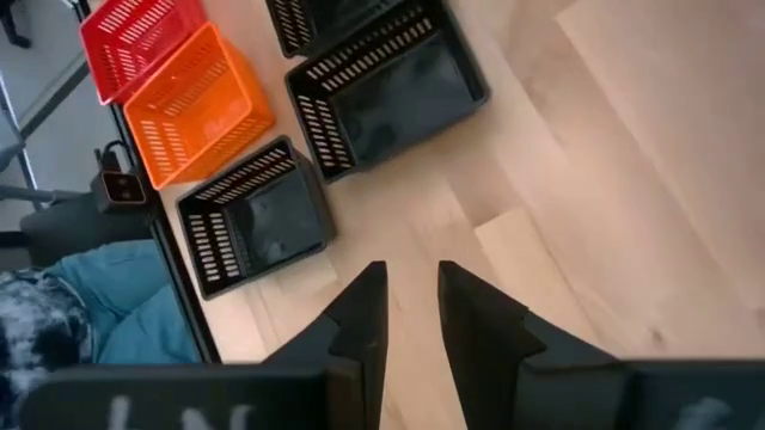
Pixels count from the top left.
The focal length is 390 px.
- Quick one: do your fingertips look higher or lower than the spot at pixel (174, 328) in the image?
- Higher.
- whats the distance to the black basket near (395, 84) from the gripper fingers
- ~305 mm.
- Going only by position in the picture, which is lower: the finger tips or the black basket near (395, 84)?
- The finger tips.
